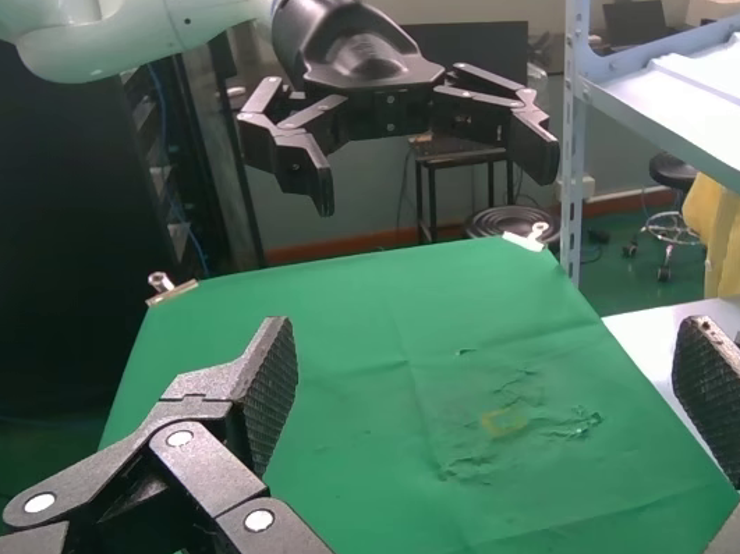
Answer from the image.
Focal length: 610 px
<question>the depth at the spot at [481, 247] (centimetres)?</question>
<answer>94.0 cm.</answer>
<question>what's the real distance the spot at [133, 167] to the spot at [180, 188]
Use centimetres.</question>
<answer>Roughly 61.2 cm.</answer>
<question>What's the distance to the spot at [311, 74] from the camera position (centimetres)?</question>
<answer>About 33.1 cm from the camera.</answer>
<question>What's the as-the-crow-flies distance from the spot at [258, 67] to the spot at [546, 511] (centimetres)?</question>
<answer>I get 209.7 cm.</answer>
<question>Of the two, the spot at [546, 511] and the spot at [258, 67], which is closest to the camera?</question>
<answer>It looks like the spot at [546, 511] is nearer.</answer>
<question>From the camera's viewpoint, is the spot at [634, 447] closer in than the spot at [133, 167]? True or false?</question>
<answer>true</answer>
<question>Distance from the spot at [481, 247] to the spot at [311, 74] (centimetres)?</question>
<answer>roughly 64.5 cm</answer>
<question>How far away does the spot at [180, 188] sit from the point where this was shot (centimetres)?</question>
<answer>Roughly 232.0 cm from the viewpoint.</answer>
